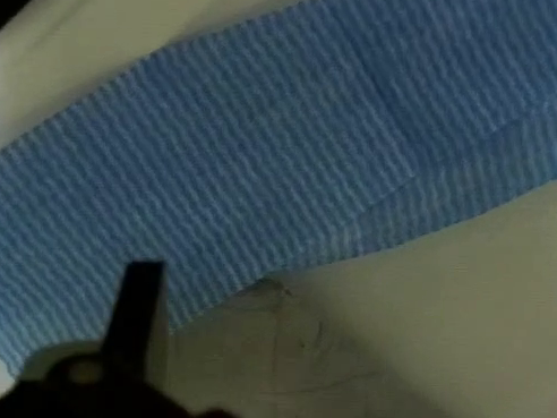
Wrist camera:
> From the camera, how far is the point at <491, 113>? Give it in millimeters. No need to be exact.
426
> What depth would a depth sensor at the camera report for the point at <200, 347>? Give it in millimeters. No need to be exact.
446
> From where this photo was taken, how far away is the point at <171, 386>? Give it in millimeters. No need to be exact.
454
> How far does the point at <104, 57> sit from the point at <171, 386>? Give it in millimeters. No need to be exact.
181
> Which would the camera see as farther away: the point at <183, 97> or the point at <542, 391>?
point at <542, 391>
